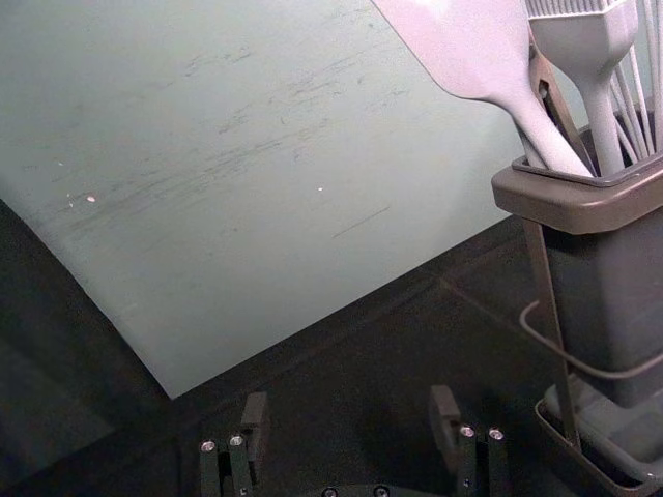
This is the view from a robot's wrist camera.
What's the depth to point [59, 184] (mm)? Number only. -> 567
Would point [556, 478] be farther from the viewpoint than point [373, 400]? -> no
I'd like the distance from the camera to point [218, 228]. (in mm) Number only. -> 659
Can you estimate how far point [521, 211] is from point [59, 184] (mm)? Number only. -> 614
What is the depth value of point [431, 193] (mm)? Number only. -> 770
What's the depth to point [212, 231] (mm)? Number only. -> 657
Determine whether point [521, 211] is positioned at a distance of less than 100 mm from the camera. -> no
